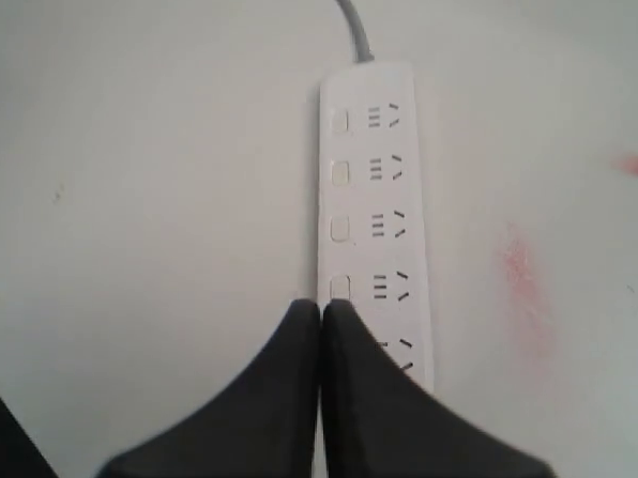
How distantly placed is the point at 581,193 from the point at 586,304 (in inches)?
2.90

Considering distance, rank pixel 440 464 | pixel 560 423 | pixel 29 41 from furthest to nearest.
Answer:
pixel 29 41 > pixel 560 423 > pixel 440 464

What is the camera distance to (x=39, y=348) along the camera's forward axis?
41.8 cm

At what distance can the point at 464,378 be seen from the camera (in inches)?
13.10

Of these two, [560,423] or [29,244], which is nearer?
[560,423]

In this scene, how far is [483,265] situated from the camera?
0.351m

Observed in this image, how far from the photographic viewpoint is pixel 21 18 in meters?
0.547

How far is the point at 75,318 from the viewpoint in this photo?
0.418m

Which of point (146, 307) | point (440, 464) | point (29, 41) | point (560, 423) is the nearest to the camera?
point (440, 464)

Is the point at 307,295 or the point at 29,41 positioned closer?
the point at 307,295

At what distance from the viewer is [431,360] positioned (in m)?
0.330

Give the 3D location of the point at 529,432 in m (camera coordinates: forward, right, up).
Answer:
(0.315, 0.121, -0.111)

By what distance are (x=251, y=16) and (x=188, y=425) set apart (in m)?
0.459

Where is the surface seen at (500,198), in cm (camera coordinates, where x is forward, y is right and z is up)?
(36.2, 12.4, 2.8)

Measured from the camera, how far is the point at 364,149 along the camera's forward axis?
14.71 inches

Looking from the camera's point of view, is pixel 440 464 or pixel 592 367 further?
pixel 592 367

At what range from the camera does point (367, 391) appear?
7.8 centimetres

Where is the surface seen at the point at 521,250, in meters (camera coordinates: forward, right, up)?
(0.348, 0.132, -0.007)

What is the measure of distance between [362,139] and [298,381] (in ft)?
1.020

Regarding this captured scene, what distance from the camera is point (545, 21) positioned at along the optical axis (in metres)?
0.395

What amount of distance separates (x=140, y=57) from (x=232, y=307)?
0.864 ft

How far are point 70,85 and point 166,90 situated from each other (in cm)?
10.8

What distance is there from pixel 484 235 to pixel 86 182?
1.090ft
